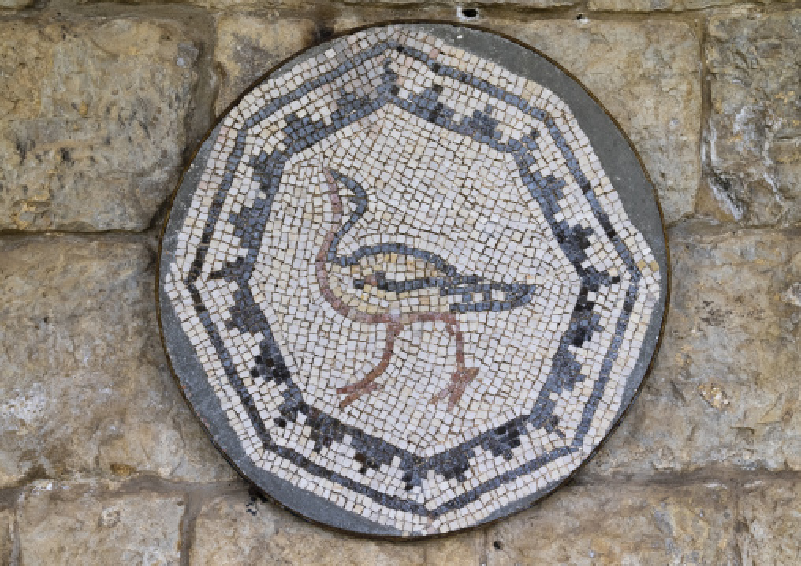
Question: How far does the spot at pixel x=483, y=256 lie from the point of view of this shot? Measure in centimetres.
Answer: 110.7 centimeters

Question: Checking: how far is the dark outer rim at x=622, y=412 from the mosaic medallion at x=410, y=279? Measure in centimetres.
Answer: 29.2 centimeters

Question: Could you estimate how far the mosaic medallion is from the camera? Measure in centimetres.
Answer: 110.6 centimeters

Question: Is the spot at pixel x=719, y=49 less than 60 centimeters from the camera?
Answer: no

